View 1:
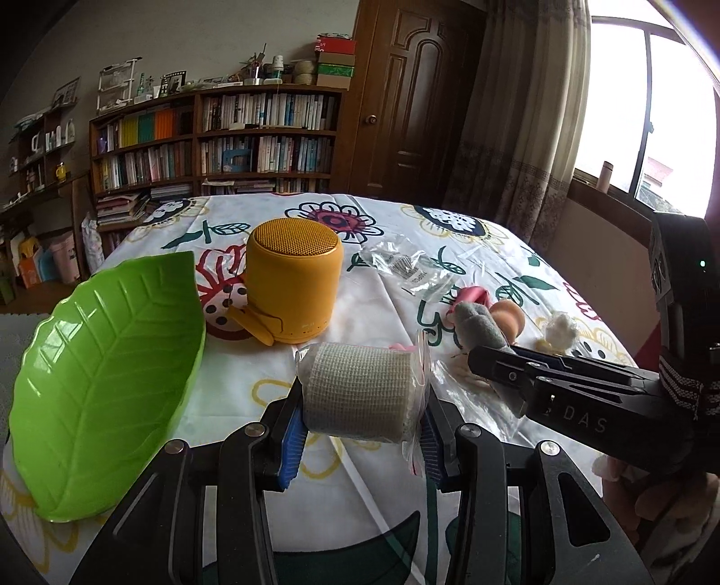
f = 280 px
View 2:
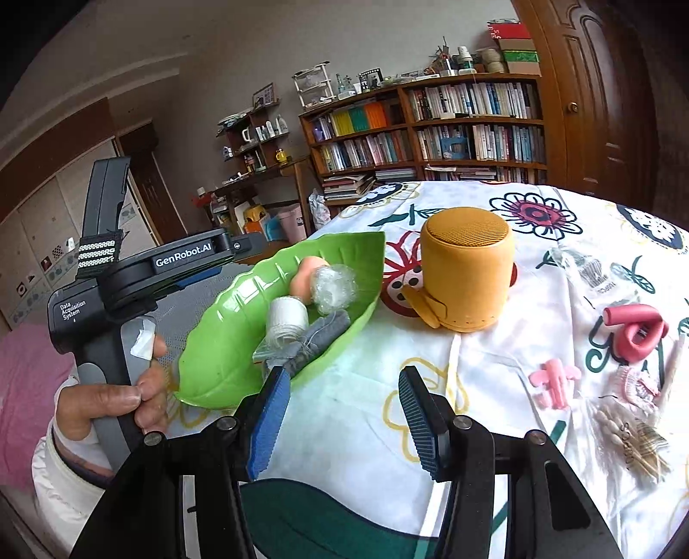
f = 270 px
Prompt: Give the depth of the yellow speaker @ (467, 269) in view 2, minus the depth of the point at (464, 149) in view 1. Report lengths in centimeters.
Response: -130.0 cm.

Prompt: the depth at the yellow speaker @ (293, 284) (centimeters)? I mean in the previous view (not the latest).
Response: 17.4 cm.

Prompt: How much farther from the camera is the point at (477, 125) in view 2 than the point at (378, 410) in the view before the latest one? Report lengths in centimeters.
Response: 100.0 cm.

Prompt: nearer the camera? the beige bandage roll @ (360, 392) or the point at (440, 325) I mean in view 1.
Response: The beige bandage roll @ (360, 392).

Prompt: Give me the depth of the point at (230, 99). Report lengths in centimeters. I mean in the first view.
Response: 107.0 cm.

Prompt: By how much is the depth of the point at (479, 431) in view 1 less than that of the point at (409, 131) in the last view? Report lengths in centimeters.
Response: 123.5 cm.

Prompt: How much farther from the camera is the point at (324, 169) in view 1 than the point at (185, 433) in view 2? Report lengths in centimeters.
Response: 126.5 cm.

